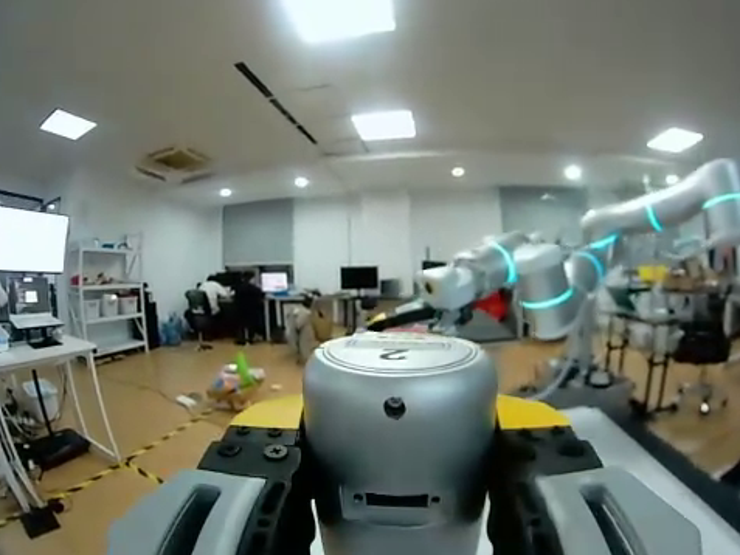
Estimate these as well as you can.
[request] The surface at [326, 175] is less than 20 ft from camera, true? Reply YES or NO.
[reply] YES
[request] distance camera the surface at [469, 64]
[feet] Roughly is fine. Leave out the unit.
[reply] 7
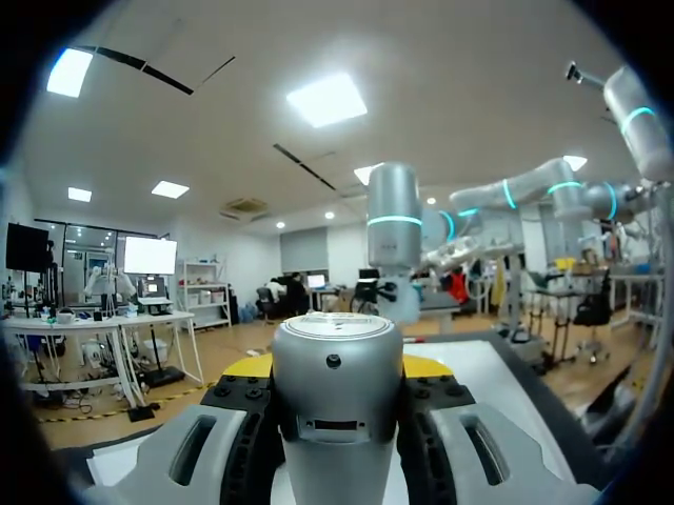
[request] The surface at [331, 245] is less than 30 ft from camera, true? Reply YES or NO.
[reply] YES
[request] distance camera the surface at [235, 210]
[feet] Roughly is fine. Leave out the unit.
[reply] 14
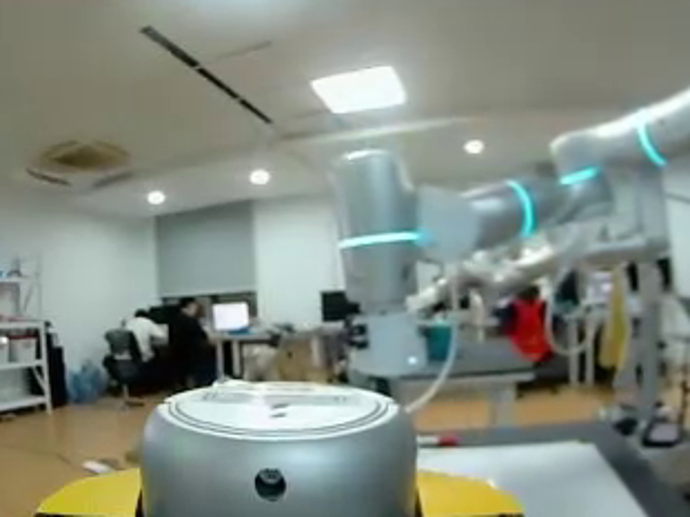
[request] The surface at [187, 105] is less than 18 ft from camera, true? Reply YES or NO.
[reply] YES
[request] distance camera the surface at [1, 469]
[feet] Roughly is fine. Leave out the unit.
[reply] 7
